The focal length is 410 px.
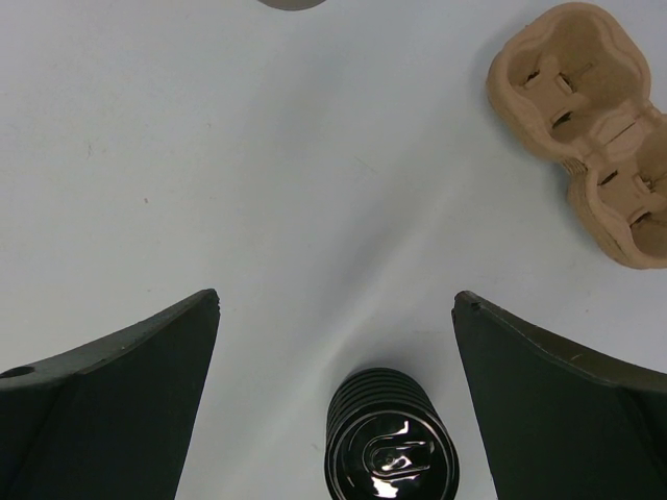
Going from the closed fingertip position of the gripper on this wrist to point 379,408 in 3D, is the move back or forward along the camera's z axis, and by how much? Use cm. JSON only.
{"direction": "forward", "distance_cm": 12.6}

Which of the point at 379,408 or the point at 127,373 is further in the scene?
the point at 379,408

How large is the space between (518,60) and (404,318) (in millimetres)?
228

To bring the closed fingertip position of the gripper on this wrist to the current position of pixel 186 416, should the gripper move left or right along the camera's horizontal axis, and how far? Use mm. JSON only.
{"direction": "left", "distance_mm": 43}

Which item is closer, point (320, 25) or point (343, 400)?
point (343, 400)

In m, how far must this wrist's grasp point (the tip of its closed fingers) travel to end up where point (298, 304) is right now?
0.215

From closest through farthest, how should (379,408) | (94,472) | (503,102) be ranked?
(94,472), (379,408), (503,102)

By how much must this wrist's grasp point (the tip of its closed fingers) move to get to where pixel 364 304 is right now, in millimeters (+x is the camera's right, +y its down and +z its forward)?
(24, 29, 212)

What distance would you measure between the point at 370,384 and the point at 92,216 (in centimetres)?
28.2

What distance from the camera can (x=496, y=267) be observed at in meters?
0.363

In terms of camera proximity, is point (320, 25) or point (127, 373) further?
point (320, 25)

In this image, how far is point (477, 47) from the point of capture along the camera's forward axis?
36.7 cm

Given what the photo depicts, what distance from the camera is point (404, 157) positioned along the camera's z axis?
36.4 centimetres

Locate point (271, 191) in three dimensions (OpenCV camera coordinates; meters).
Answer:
(-0.059, -0.055, 0.362)

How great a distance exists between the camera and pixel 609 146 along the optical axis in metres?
0.303

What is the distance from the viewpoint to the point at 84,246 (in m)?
0.359

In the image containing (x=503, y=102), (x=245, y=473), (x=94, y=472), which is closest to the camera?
(x=94, y=472)

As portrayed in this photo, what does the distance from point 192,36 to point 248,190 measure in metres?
0.148

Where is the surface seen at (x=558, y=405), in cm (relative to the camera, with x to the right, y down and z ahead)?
(4.3, 3.0, 7.9)

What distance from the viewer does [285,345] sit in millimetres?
360

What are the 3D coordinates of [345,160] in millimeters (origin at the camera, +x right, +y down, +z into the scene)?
(7, -82, 363)

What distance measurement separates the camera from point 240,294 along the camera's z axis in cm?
36.0

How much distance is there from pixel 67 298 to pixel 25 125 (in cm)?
15.9

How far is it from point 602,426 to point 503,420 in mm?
42

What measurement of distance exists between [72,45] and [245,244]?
238 mm

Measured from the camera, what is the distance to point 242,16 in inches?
14.34

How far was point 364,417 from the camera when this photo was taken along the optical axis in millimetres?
276
